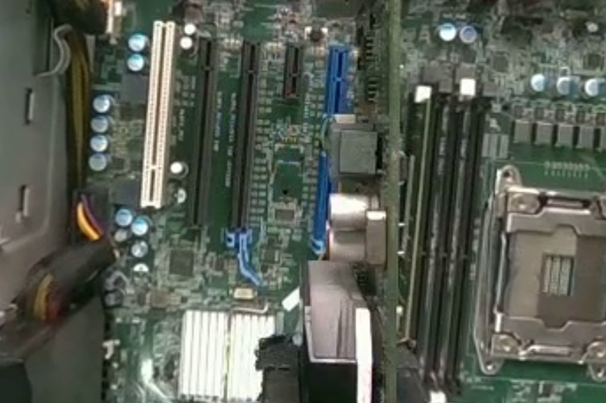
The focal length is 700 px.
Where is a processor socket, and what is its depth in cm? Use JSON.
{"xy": [557, 247], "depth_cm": 33.4}
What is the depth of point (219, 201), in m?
0.33
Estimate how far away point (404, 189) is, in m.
0.33
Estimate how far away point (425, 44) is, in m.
0.33
